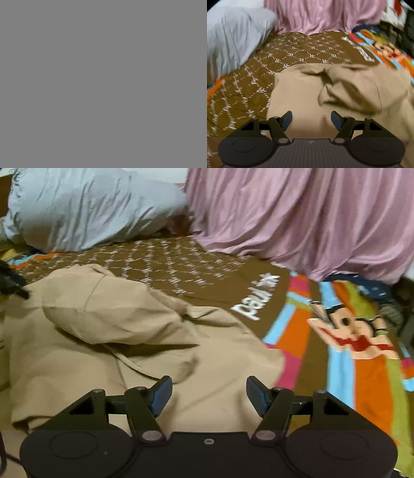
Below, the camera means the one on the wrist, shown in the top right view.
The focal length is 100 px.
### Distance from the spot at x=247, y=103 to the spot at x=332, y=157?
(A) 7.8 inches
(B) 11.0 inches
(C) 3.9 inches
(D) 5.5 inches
(B)

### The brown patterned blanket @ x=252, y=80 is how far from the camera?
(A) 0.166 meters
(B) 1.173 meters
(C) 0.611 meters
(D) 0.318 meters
(D)

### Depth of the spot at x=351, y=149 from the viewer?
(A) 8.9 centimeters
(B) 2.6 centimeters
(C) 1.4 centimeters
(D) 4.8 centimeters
(D)

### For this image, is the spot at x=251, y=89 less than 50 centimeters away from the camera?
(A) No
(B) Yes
(B)

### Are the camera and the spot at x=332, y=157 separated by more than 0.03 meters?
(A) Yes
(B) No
(A)

